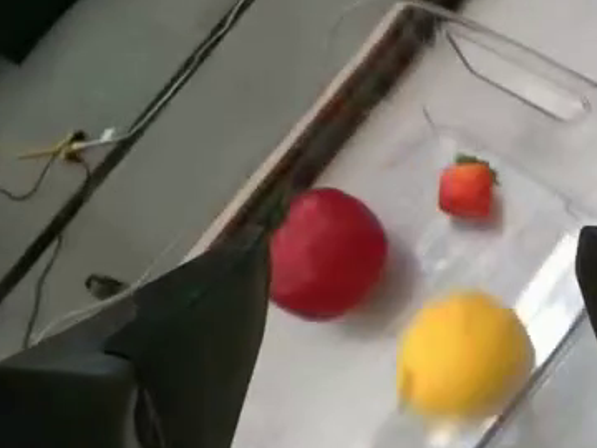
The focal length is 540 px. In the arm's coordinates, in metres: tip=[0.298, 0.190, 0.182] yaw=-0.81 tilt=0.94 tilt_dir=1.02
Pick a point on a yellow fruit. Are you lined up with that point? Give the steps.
Yellow fruit: at (465, 352)
Spot straight below the gripper: (523, 386)
Error right in the image ≈ -0.022 m
Error up in the image ≈ 0.013 m
Image right, in the arm's axes = (cos(yaw), sin(yaw)) = (cos(-0.81), sin(-0.81)) = (0.689, -0.724)
Image up, in the arm's axes = (-sin(yaw), cos(yaw)) = (0.724, 0.689)
Move = error right × image right + error up × image up = -0.022 × (0.689, -0.724) + 0.013 × (0.724, 0.689) = (-0.006, 0.025) m
Target = tip + move = (0.298, 0.190) + (-0.006, 0.025) = (0.292, 0.215) m
Length of the move = √((-0.006)² + 0.025²) = 0.026 m
Lined up (within 0.02 m)? 0.026 ≥ 0.02, so no
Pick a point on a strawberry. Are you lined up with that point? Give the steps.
Strawberry: at (465, 186)
Spot straight below the gripper: (523, 386)
Error right in the image ≈ -0.017 m
Error up in the image ≈ 0.106 m
Image right, in the arm's axes = (cos(yaw), sin(yaw)) = (cos(-0.81), sin(-0.81)) = (0.689, -0.724)
Image up, in the arm's axes = (-sin(yaw), cos(yaw)) = (0.724, 0.689)
Move = error right × image right + error up × image up = -0.017 × (0.689, -0.724) + 0.106 × (0.724, 0.689) = (0.065, 0.085) m
Target = tip + move = (0.298, 0.190) + (0.065, 0.085) = (0.363, 0.275) m
Length of the move = √(0.065² + 0.085²) = 0.107 m
Lined up (within 0.02 m)? 0.107 ≥ 0.02, so no
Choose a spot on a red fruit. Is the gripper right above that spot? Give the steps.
Red fruit: at (329, 251)
Spot straight below the gripper: (523, 386)
Error right in the image ≈ -0.089 m
Error up in the image ≈ 0.067 m
Image right, in the arm's axes = (cos(yaw), sin(yaw)) = (cos(-0.81), sin(-0.81)) = (0.689, -0.724)
Image up, in the arm's axes = (-sin(yaw), cos(yaw)) = (0.724, 0.689)
Move = error right × image right + error up × image up = -0.089 × (0.689, -0.724) + 0.067 × (0.724, 0.689) = (-0.013, 0.111) m
Target = tip + move = (0.298, 0.190) + (-0.013, 0.111) = (0.285, 0.301) m
Length of the move = √((-0.013)² + 0.111²) = 0.112 m
Lined up (within 0.02 m)? 0.112 ≥ 0.02, so no
